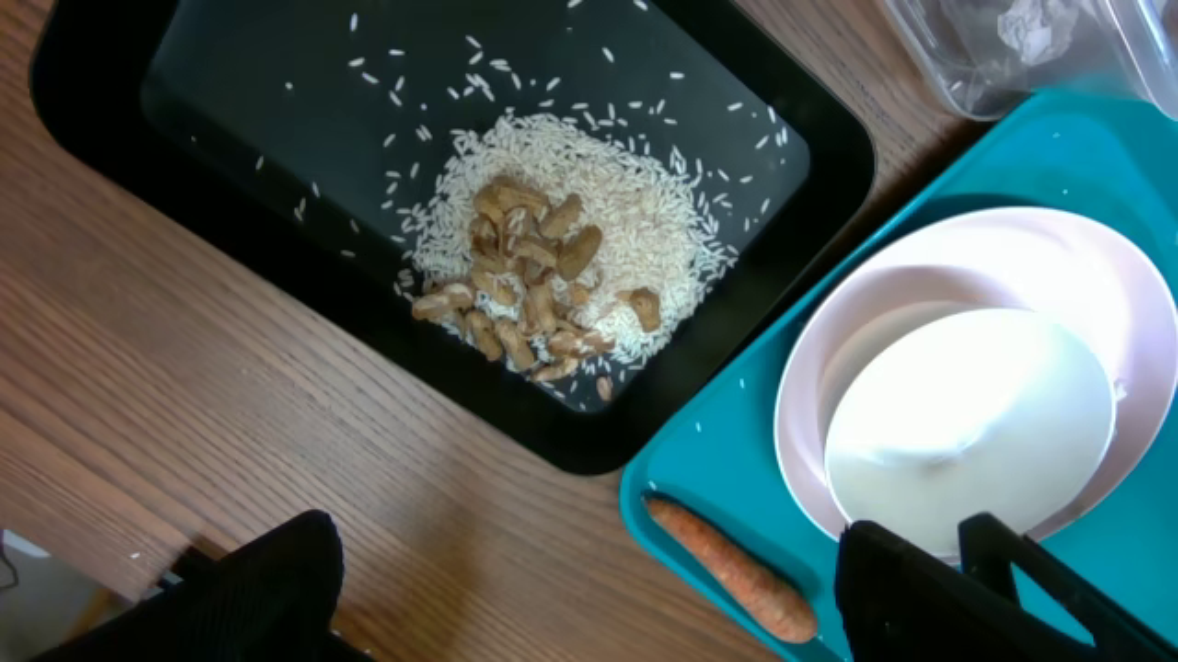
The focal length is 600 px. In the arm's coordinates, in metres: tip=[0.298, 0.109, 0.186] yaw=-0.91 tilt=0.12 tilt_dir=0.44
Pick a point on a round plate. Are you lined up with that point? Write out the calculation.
Round plate: pixel (1040, 260)
Spot straight below the gripper: (578, 278)
Offset right in the picture ≈ 0.207 m
Offset up in the picture ≈ 0.007 m
Picture right, in the arm's axes = (cos(yaw), sin(yaw)) = (cos(-0.91), sin(-0.91)) = (0.614, -0.790)
Picture up, in the arm's axes = (-sin(yaw), cos(yaw)) = (0.790, 0.614)
Move = offset right · picture right + offset up · picture up = 0.207 · (0.614, -0.790) + 0.007 · (0.790, 0.614) = (0.133, -0.159) m
Target = tip + move = (0.298, 0.109) + (0.133, -0.159) = (0.431, -0.050) m
Length of the move = √(0.133² + (-0.159)²) = 0.207 m
Lined up (within 0.02 m)? 0.207 ≥ 0.02, so no
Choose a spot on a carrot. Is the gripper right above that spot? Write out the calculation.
Carrot: pixel (759, 589)
Spot straight below the gripper: (578, 278)
Offset right in the picture ≈ 0.096 m
Offset up in the picture ≈ -0.170 m
Picture right, in the arm's axes = (cos(yaw), sin(yaw)) = (cos(-0.91), sin(-0.91)) = (0.614, -0.790)
Picture up, in the arm's axes = (-sin(yaw), cos(yaw)) = (0.790, 0.614)
Move = offset right · picture right + offset up · picture up = 0.096 · (0.614, -0.790) + (-0.170) · (0.790, 0.614) = (-0.075, -0.180) m
Target = tip + move = (0.298, 0.109) + (-0.075, -0.180) = (0.223, -0.071) m
Length of the move = √((-0.075)² + (-0.180)²) = 0.195 m
Lined up (within 0.02 m)? 0.195 ≥ 0.02, so no
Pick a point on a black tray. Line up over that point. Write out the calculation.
Black tray: pixel (96, 89)
Spot straight below the gripper: (578, 278)
Offset right in the picture ≈ -0.195 m
Offset up in the picture ≈ 0.075 m
Picture right, in the arm's axes = (cos(yaw), sin(yaw)) = (cos(-0.91), sin(-0.91)) = (0.614, -0.790)
Picture up, in the arm's axes = (-sin(yaw), cos(yaw)) = (0.790, 0.614)
Move = offset right · picture right + offset up · picture up = -0.195 · (0.614, -0.790) + 0.075 · (0.790, 0.614) = (-0.060, 0.200) m
Target = tip + move = (0.298, 0.109) + (-0.060, 0.200) = (0.238, 0.309) m
Length of the move = √((-0.060)² + 0.200²) = 0.209 m
Lined up before moving (within 0.02 m)? 0.209 ≥ 0.02, so no
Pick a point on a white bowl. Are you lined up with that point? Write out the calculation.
White bowl: pixel (976, 414)
Spot straight below the gripper: (578, 278)
Offset right in the picture ≈ 0.200 m
Offset up in the picture ≈ -0.073 m
Picture right, in the arm's axes = (cos(yaw), sin(yaw)) = (cos(-0.91), sin(-0.91)) = (0.614, -0.790)
Picture up, in the arm's axes = (-sin(yaw), cos(yaw)) = (0.790, 0.614)
Move = offset right · picture right + offset up · picture up = 0.200 · (0.614, -0.790) + (-0.073) · (0.790, 0.614) = (0.065, -0.203) m
Target = tip + move = (0.298, 0.109) + (0.065, -0.203) = (0.363, -0.094) m
Length of the move = √(0.065² + (-0.203)²) = 0.213 m
Lined up (within 0.02 m)? 0.213 ≥ 0.02, so no
